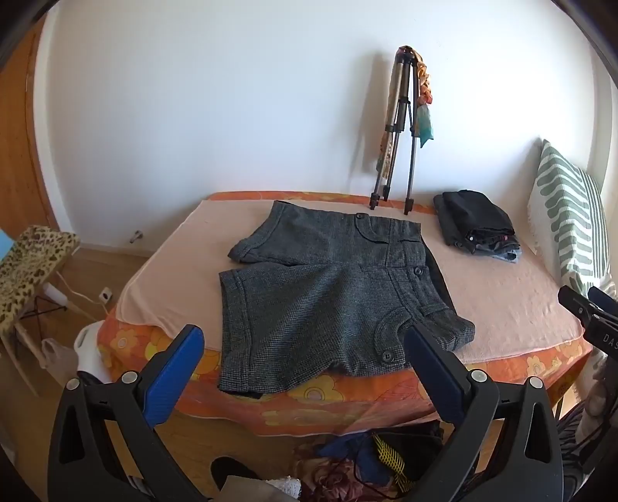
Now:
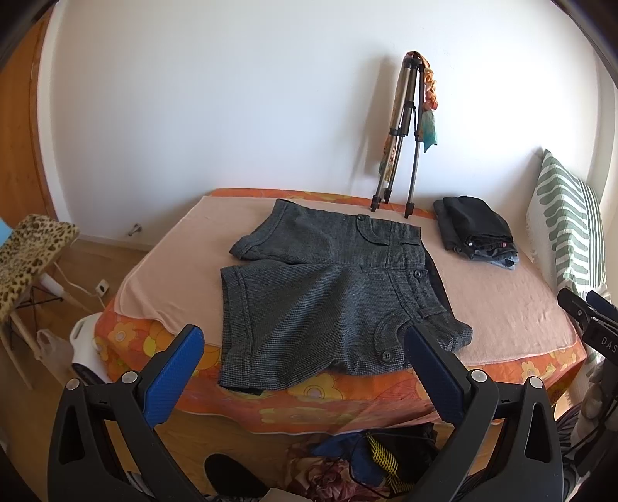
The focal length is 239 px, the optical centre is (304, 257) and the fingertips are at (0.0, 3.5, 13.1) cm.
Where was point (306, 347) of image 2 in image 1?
[305, 349]
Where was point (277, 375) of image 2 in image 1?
[276, 377]
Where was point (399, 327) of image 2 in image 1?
[400, 326]
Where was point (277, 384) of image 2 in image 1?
[277, 387]
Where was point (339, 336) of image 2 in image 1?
[338, 337]
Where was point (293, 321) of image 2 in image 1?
[292, 323]
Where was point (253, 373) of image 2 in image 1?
[252, 376]
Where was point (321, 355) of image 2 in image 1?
[320, 356]
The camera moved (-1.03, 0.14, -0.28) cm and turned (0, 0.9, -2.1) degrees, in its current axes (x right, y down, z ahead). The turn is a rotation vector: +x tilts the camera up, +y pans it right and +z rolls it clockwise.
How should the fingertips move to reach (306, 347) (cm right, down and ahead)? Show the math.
Same point in image 1: (305, 349)
Lens distortion: small
Without the rotation = (305, 349) rotated by (0, -0.9, 2.1) degrees = (298, 349)
Disparity in x = 298 - 306 = -8 px, too small to triangulate
Estimated depth: about 29.3 cm
Right of the camera: about 0.3 cm
Down from the camera: about 11.7 cm
Offset = (right, down, depth) - fingertips = (0.3, 11.7, 29.3) - (0.0, 3.5, 13.1) = (0.3, 8.2, 16.2) cm
Would closing now pinch that exact spot? no
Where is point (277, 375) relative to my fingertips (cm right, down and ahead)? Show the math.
Same point in image 1: (276, 377)
Lens distortion: small
Without the rotation = (276, 377) rotated by (0, -0.9, 2.1) degrees = (268, 376)
Disparity in x = 268 - 277 = -9 px, too small to triangulate
Estimated depth: about 27.0 cm
Right of the camera: about -3.4 cm
Down from the camera: about 14.7 cm
Offset = (right, down, depth) - fingertips = (-3.4, 14.7, 27.0) - (0.0, 3.5, 13.1) = (-3.4, 11.2, 13.9) cm
Would closing now pinch that exact spot? no
